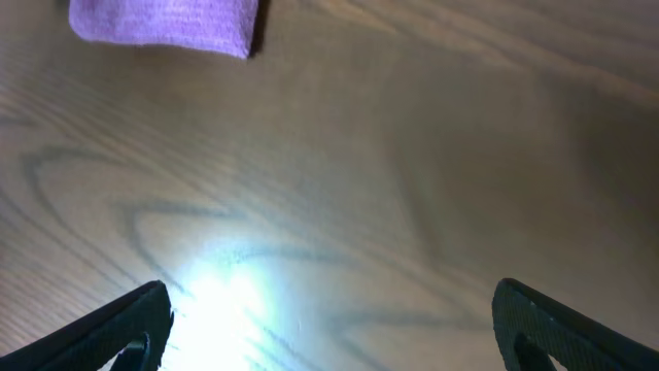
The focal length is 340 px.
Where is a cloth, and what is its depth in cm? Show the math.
Pixel: (207, 25)
Edge pixels: (73, 29), (252, 29)
Size in the image = 252 - 73 = 179 px
Real size ≈ 14.5 cm
Depth = focal length × real size / size in the image = 340 × 14.5 / 179 = 27.5 cm
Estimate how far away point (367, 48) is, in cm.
26.6
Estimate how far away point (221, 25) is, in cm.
25.7
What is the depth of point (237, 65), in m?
0.281
